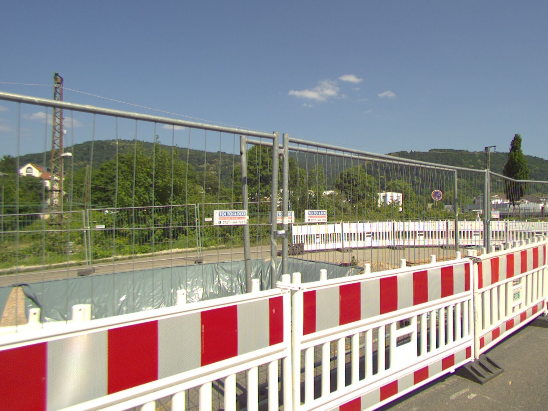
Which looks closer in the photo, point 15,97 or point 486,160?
point 15,97

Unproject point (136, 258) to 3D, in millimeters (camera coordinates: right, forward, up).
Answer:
(-5728, 15892, -2132)

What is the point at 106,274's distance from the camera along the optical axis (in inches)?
457

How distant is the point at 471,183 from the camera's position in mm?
4374

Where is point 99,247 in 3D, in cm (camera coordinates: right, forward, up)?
(-833, 1826, -192)

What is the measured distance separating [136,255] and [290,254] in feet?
22.4

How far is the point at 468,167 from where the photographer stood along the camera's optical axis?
431 centimetres

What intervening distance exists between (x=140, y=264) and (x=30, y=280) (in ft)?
10.6

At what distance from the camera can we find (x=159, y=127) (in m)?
2.08

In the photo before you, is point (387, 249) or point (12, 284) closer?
point (12, 284)

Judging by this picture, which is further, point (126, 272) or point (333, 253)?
point (333, 253)

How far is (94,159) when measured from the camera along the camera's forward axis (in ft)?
6.34

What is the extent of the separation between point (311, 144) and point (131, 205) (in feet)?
53.5

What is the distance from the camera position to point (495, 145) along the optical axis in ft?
146

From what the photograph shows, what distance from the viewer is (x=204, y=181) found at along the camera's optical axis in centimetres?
232

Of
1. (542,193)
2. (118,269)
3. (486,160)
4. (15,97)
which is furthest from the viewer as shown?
(486,160)

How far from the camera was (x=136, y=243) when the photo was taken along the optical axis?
58.5ft

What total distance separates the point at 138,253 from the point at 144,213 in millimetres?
2087

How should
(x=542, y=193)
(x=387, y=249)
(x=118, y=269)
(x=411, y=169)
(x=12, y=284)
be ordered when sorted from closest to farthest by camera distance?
(x=411, y=169)
(x=542, y=193)
(x=12, y=284)
(x=118, y=269)
(x=387, y=249)

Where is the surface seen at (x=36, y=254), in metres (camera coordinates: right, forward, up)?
(-10.55, 17.19, -2.11)

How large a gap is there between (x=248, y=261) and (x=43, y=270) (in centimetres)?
817

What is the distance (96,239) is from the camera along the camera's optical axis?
1781 cm

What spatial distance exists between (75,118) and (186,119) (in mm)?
561
